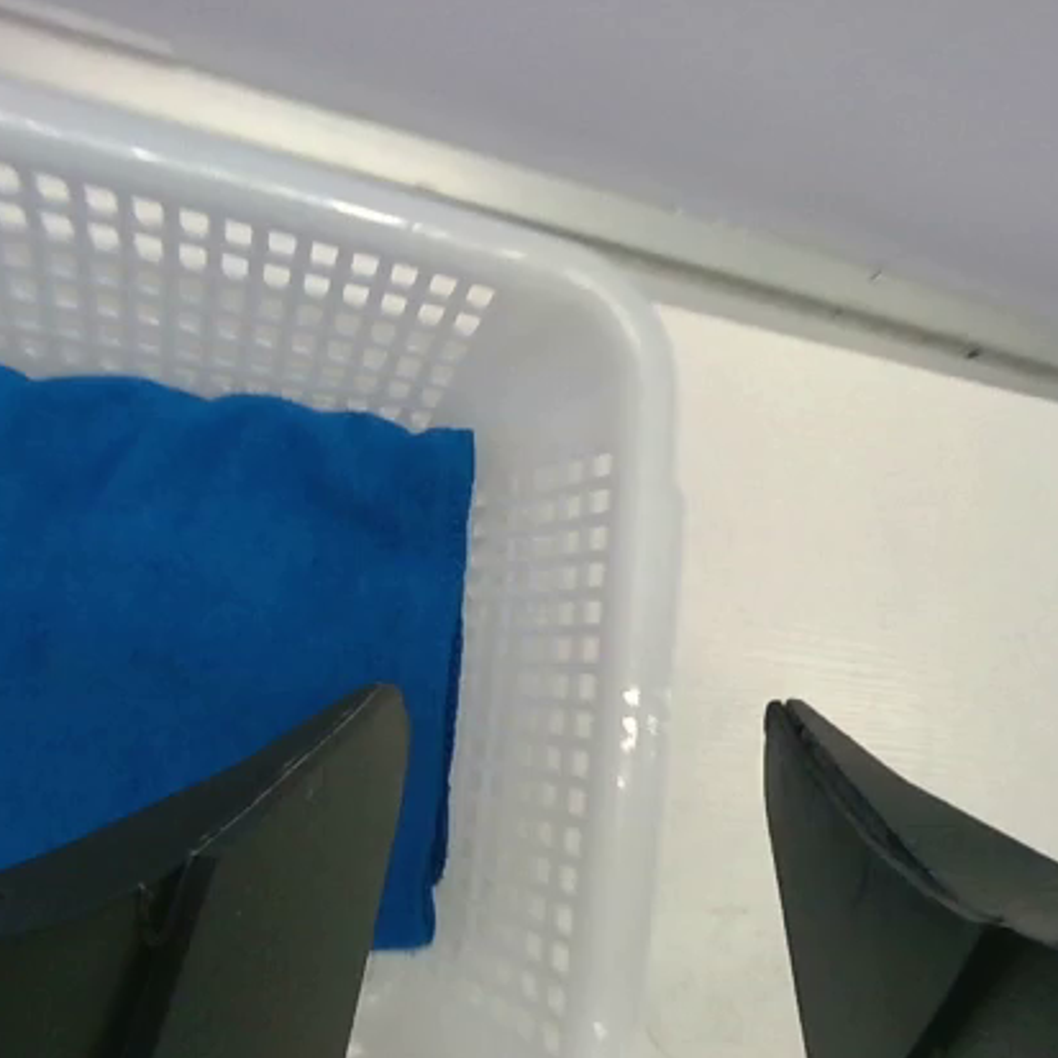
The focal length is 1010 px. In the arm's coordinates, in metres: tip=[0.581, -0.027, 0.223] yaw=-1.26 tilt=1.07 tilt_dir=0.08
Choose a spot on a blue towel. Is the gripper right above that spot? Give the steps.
Blue towel: at (83, 590)
Going straight down, the gripper lands at: (370, 726)
Error right in the image ≈ -0.086 m
Error up in the image ≈ 0.037 m
Image right, in the arm's axes = (cos(yaw), sin(yaw)) = (cos(-1.26), sin(-1.26)) = (0.306, -0.952)
Image up, in the arm's axes = (-sin(yaw), cos(yaw)) = (0.952, 0.306)
Move = error right × image right + error up × image up = -0.086 × (0.306, -0.952) + 0.037 × (0.952, 0.306) = (0.009, 0.093) m
New position = tip + move = (0.581, -0.027) + (0.009, 0.093) = (0.590, 0.066) m
Distance to move = √(0.009² + 0.093²) = 0.093 m
Lined up (within 0.02 m)? 0.093 ≥ 0.02, so no
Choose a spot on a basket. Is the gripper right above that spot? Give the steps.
Basket: at (19, 226)
Going straight down, the gripper lands at: (370, 726)
Error right in the image ≈ -0.100 m
Error up in the image ≈ 0.116 m
Image right, in the arm's axes = (cos(yaw), sin(yaw)) = (cos(-1.26), sin(-1.26)) = (0.306, -0.952)
Image up, in the arm's axes = (-sin(yaw), cos(yaw)) = (0.952, 0.306)
Move = error right × image right + error up × image up = -0.100 × (0.306, -0.952) + 0.116 × (0.952, 0.306) = (0.080, 0.131) m
New position = tip + move = (0.581, -0.027) + (0.080, 0.131) = (0.661, 0.104) m
Distance to move = √(0.080² + 0.131²) = 0.153 m
Lined up (within 0.02 m)? 0.153 ≥ 0.02, so no
